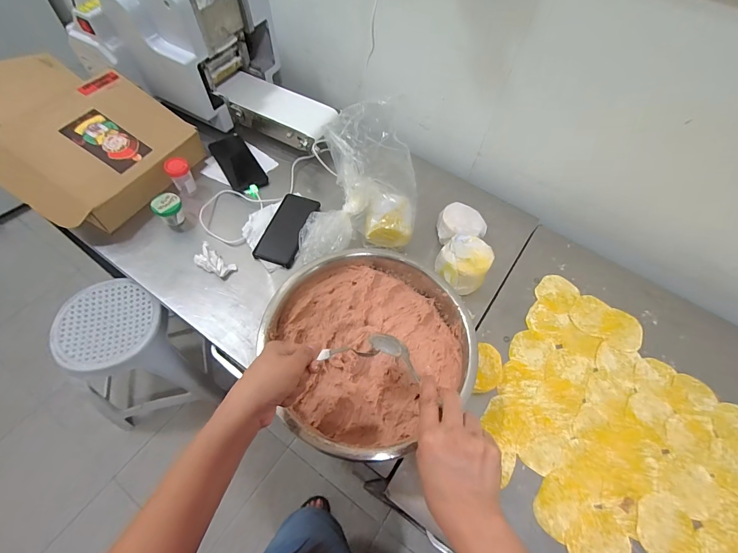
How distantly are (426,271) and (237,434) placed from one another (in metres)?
0.336

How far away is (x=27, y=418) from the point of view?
48.20 inches

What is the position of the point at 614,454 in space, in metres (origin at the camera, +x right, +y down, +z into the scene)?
(0.371, 0.269, 0.525)

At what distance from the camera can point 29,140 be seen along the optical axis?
23.71 inches

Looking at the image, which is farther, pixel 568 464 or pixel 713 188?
pixel 713 188

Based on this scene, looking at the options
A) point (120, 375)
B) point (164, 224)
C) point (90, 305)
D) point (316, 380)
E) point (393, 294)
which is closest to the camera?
point (316, 380)

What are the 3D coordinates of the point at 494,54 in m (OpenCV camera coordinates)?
(0.230, -0.404, 0.646)

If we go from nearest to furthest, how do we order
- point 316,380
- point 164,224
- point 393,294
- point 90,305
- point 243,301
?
point 316,380 < point 393,294 < point 243,301 < point 164,224 < point 90,305

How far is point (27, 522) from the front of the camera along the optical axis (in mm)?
1083

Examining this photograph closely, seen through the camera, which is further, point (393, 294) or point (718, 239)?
point (718, 239)

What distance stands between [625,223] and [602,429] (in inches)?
16.24

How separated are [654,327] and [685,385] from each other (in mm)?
106

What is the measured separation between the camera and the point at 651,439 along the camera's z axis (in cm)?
53.7

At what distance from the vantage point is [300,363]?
0.359 metres

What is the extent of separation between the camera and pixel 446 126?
31.62 inches

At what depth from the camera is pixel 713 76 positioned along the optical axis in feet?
1.680

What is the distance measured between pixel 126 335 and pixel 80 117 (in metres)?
0.550

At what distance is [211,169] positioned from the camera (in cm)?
76.5

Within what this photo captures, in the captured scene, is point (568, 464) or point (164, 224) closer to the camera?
point (568, 464)

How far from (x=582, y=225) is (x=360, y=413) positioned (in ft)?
2.018

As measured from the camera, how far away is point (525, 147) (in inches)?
29.01

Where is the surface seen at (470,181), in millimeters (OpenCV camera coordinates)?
(243, -225, 842)

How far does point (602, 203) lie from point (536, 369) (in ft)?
1.240
